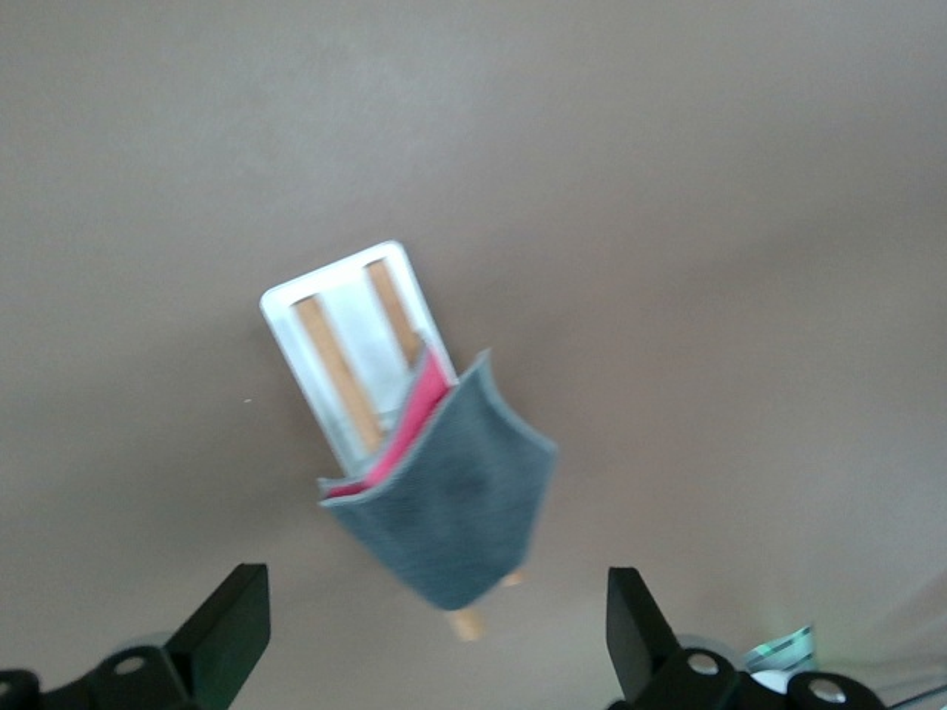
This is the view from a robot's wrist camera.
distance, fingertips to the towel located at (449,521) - 18.7 centimetres
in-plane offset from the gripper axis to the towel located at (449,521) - 0.8 centimetres to the left / 5.1 centimetres down
